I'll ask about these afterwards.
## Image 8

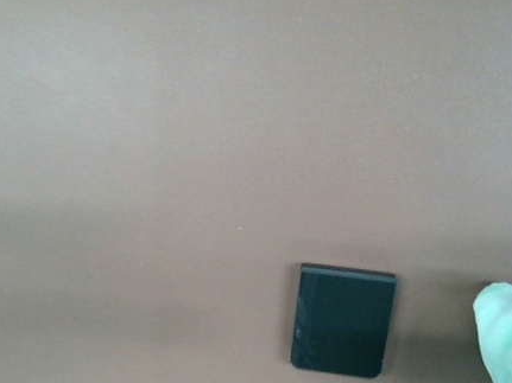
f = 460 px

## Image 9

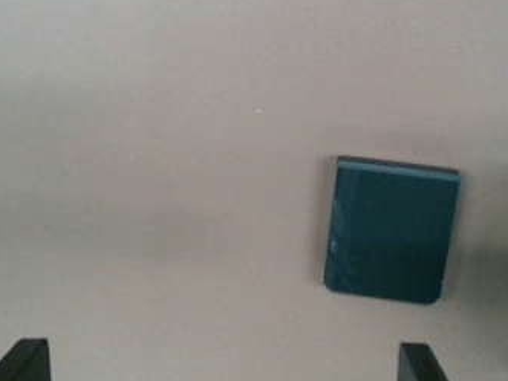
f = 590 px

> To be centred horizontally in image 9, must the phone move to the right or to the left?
Left.
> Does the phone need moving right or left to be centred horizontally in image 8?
Left.
